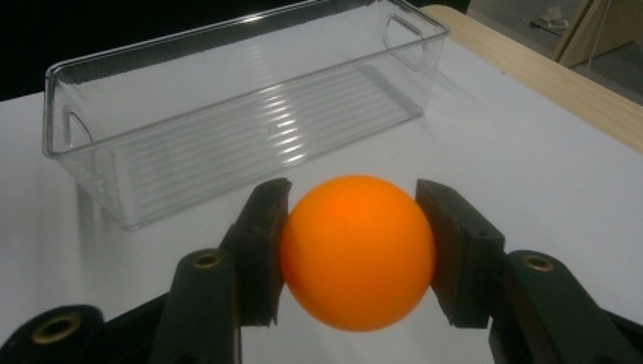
Estimate how far from the lens the orange ball at column 357, row 249 is.
[A] 6.3 cm
[B] 10.4 cm
A
Pixel column 396, row 282: more than 4 cm from the lens or not?
[A] Yes
[B] No
A
How much distance separates the camera from pixel column 143, row 119?
[A] 6.2 cm
[B] 12.9 cm
[C] 26.7 cm
[D] 3.0 cm
C
Nearer to camera: pixel column 554, row 62, or pixel column 161, row 143?
[A] pixel column 161, row 143
[B] pixel column 554, row 62
A
How far does the camera sit from pixel column 607, row 47?
[A] 92.0 cm
[B] 55.5 cm
[C] 252.8 cm
[D] 152.5 cm
D
